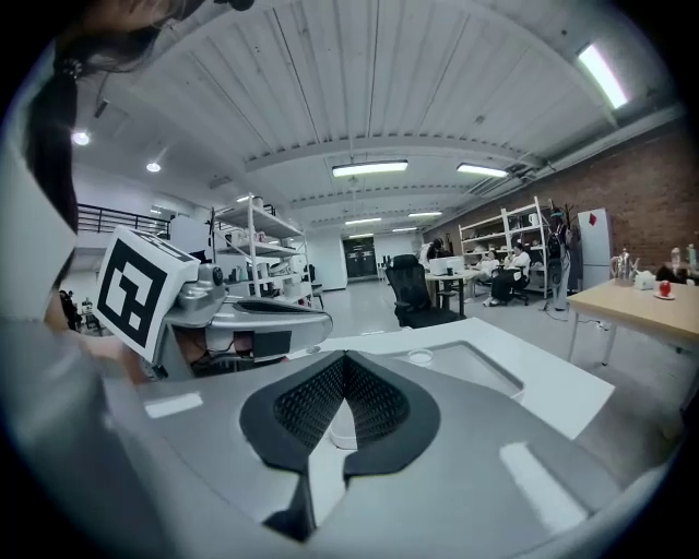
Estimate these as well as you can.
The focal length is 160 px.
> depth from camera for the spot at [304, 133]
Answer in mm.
About 1696 millimetres
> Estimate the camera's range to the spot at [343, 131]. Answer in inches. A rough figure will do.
About 69 inches
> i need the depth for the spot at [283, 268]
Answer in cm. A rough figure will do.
About 261 centimetres
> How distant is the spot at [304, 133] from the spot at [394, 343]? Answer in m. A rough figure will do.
About 2.50 metres
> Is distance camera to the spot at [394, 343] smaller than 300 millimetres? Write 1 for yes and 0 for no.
0
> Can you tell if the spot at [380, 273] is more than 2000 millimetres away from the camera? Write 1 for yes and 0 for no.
1
